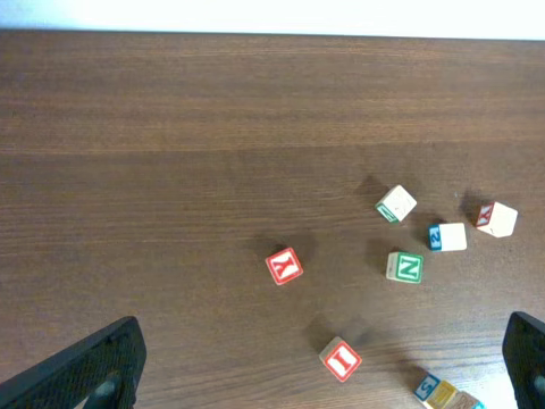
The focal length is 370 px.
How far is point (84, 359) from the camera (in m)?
0.073
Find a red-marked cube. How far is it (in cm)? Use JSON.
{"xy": [284, 265], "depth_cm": 38.1}
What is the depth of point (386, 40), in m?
0.491
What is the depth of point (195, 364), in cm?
37.9
